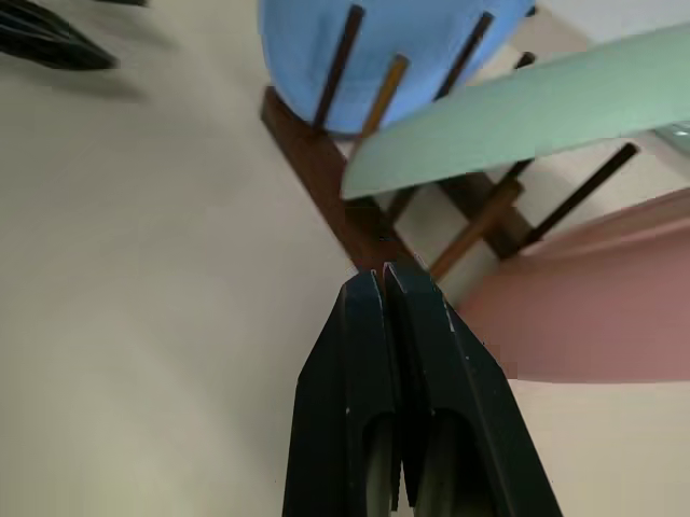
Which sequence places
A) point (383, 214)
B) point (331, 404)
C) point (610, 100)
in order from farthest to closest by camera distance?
point (383, 214)
point (610, 100)
point (331, 404)

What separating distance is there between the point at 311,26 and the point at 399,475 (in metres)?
0.222

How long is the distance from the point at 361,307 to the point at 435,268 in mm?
160

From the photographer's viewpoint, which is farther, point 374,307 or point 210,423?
point 210,423

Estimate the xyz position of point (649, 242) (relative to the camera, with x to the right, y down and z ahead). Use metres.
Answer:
(0.082, -0.004, 0.112)

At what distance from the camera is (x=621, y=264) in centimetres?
11.6

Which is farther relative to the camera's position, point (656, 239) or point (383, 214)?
point (383, 214)

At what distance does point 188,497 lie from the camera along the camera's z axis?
148 mm

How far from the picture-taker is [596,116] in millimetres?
104

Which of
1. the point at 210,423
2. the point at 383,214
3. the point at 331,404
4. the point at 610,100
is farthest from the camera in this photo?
the point at 383,214

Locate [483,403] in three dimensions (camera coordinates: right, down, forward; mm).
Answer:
(20, 21, 61)

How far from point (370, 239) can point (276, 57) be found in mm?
102

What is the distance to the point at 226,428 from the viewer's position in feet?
0.540

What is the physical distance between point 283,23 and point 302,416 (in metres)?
0.201

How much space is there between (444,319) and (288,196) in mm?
188

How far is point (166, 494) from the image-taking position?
0.481 feet

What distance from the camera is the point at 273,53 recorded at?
205mm

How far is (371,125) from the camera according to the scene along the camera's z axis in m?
0.200

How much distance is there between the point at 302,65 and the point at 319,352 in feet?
0.661

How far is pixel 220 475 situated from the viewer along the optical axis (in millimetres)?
155

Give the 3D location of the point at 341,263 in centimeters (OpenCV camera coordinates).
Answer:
(0.0, 0.3, 23.1)

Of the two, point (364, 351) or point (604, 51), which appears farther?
point (604, 51)

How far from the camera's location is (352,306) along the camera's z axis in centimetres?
7.5
